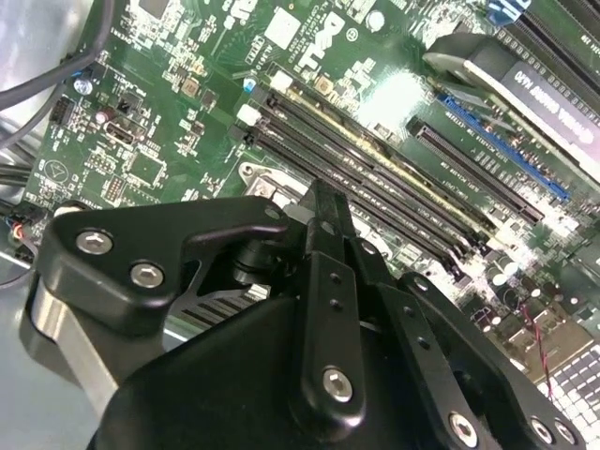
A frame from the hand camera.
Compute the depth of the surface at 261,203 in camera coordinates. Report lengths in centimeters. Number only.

11.4

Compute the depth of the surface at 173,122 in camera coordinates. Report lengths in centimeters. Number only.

18.9

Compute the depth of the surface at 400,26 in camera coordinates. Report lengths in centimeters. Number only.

16.9

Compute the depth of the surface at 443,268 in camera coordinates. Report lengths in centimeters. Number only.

21.9

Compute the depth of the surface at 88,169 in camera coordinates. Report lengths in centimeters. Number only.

20.1

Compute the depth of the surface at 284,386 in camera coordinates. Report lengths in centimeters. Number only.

6.6

